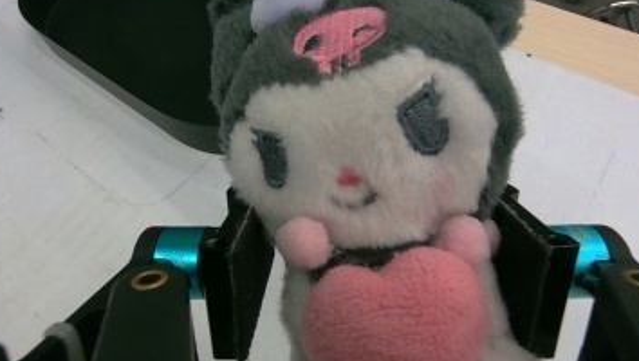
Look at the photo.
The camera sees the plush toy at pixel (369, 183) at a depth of 69 mm.
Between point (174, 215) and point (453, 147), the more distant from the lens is point (174, 215).
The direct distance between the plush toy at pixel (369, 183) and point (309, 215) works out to 12 mm.
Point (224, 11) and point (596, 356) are 97 mm apart.
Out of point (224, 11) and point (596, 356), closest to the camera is point (596, 356).
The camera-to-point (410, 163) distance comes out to 67 mm.
